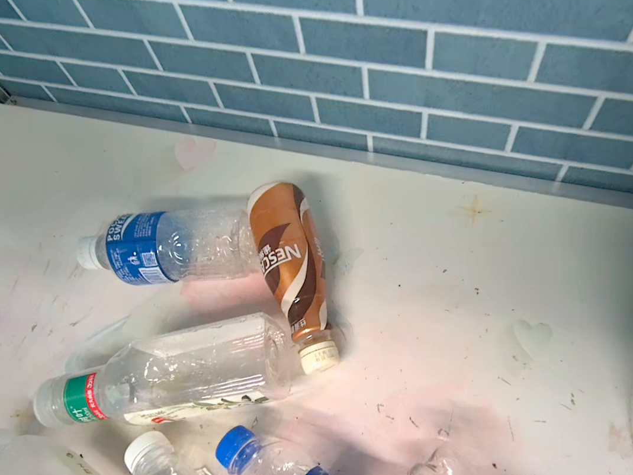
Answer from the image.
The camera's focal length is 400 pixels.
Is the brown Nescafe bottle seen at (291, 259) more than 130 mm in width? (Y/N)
N
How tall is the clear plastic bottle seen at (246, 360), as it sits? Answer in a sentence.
It stands 67 mm high.
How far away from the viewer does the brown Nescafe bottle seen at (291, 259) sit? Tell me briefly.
Depth: 347 mm.
